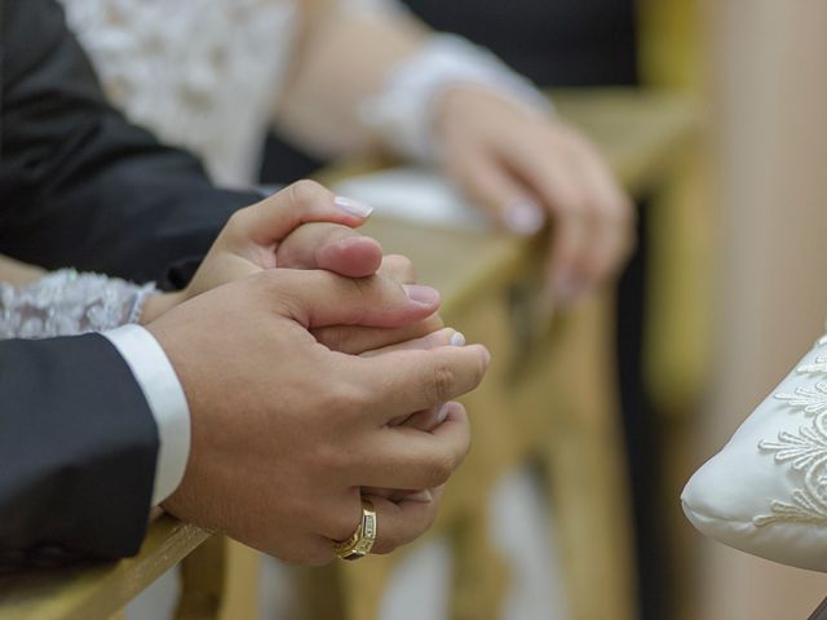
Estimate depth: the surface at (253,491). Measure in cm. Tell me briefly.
About 49.8 cm.
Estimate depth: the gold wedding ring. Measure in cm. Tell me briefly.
About 51.5 cm.
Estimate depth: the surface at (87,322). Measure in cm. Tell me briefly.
About 56.0 cm.
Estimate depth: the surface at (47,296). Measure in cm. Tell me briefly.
About 56.4 cm.
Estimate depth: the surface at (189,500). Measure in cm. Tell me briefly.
About 50.1 cm.
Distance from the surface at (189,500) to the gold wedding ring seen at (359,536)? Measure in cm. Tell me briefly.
4.4 cm
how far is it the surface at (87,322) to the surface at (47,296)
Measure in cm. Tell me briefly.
About 1.4 cm, straight-line.
